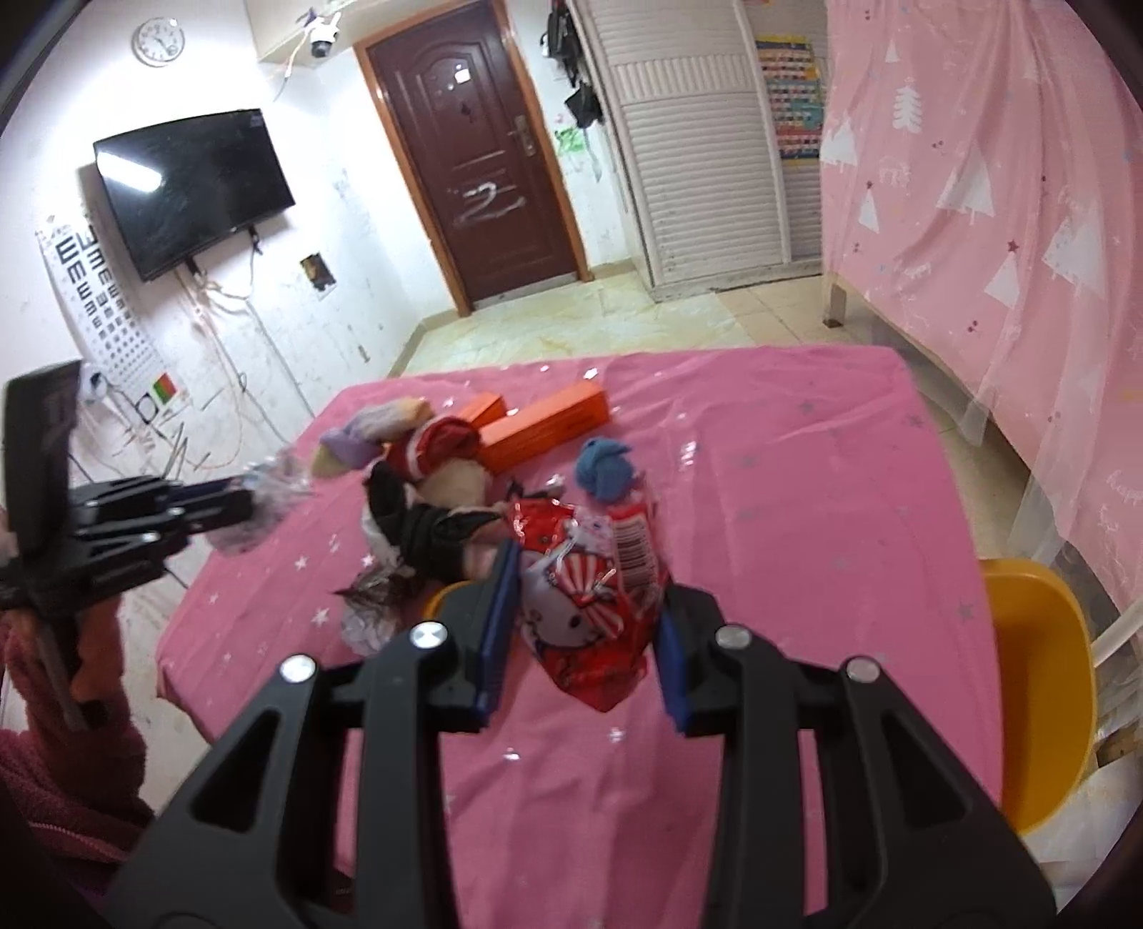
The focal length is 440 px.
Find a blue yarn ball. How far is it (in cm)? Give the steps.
Pixel: (604, 469)
Opposite edges: (595, 500), (616, 440)
Apparent size = √((616 - 595)² + (500 - 440)²) = 64 px
True size ≈ 3.5 cm
Depth = focal length · true size / apparent size = 440 · 3.5 / 64 = 24.1 cm
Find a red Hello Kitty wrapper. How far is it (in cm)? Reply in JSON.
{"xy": [594, 601], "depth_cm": 10.4}
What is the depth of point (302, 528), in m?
0.304
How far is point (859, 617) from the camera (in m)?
0.155
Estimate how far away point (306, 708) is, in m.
0.052
